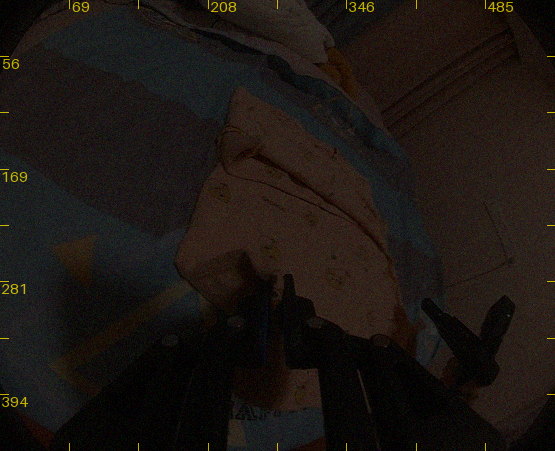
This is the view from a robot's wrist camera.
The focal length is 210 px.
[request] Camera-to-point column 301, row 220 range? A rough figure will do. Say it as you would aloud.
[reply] ten inches
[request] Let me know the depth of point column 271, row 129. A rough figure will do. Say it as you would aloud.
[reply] eleven inches
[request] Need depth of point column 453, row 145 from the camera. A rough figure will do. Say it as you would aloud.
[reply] forty-two inches
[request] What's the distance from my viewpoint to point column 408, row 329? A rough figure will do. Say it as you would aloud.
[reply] ten inches
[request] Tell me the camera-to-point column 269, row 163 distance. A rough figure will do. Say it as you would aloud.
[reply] ten inches
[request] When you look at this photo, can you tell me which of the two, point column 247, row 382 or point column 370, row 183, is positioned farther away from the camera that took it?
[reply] point column 370, row 183
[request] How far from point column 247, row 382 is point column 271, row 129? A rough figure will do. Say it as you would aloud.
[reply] twelve inches
